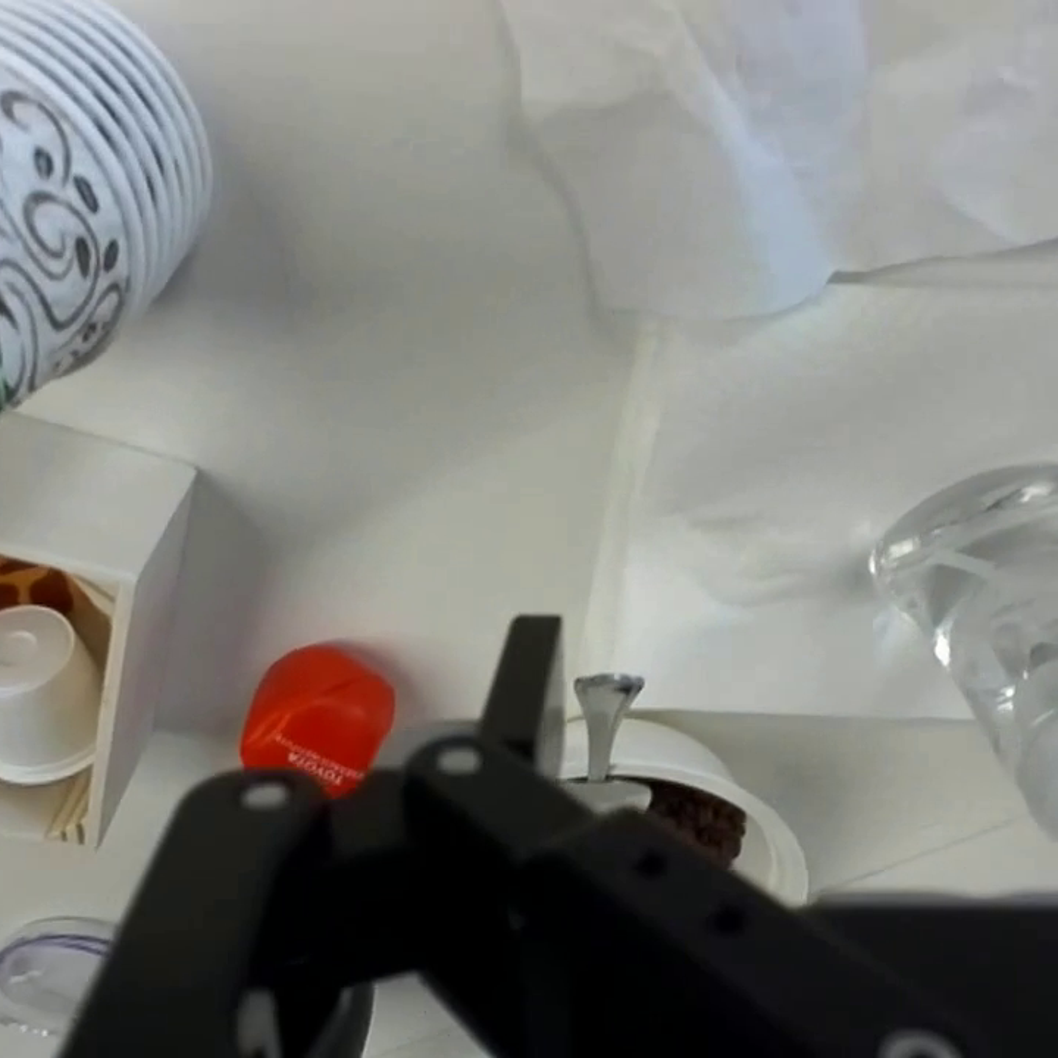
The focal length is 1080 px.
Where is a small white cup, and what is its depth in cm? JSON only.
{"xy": [24, 691], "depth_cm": 34.8}
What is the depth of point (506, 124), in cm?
29.9
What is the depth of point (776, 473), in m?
0.36
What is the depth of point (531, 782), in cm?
11.1
